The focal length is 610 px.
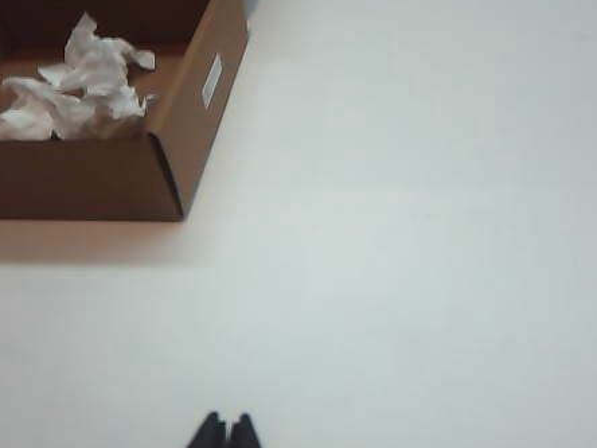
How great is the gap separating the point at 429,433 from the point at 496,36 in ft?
0.916

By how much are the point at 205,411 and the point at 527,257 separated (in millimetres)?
164

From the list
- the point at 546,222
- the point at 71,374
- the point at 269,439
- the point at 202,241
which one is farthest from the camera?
the point at 202,241

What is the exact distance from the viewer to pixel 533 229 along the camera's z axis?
0.303 m

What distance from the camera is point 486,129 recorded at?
1.160 ft

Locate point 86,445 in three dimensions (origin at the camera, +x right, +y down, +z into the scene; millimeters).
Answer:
(-89, 93, 260)

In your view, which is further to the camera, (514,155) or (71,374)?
(514,155)

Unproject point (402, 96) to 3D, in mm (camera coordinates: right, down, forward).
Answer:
(66, -81, 384)

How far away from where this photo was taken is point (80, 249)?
0.336 metres

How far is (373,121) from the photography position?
37.2cm

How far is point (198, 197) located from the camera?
13.79 inches

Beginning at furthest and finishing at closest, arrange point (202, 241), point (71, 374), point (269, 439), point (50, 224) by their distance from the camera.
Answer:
1. point (50, 224)
2. point (202, 241)
3. point (71, 374)
4. point (269, 439)

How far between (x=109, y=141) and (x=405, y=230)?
0.506 ft

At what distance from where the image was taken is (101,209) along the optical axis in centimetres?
34.0

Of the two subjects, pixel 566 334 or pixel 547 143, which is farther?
pixel 547 143

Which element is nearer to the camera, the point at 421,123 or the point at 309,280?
the point at 309,280

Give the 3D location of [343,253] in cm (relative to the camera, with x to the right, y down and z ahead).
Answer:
(2.3, 1.5, 30.9)

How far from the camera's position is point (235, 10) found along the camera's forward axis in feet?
1.370

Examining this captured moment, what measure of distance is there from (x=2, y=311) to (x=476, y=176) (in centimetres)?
25.8

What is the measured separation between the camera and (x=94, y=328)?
299mm

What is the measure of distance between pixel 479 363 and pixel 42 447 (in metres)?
0.188

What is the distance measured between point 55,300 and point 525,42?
0.329 metres

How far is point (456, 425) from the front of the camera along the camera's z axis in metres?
0.245
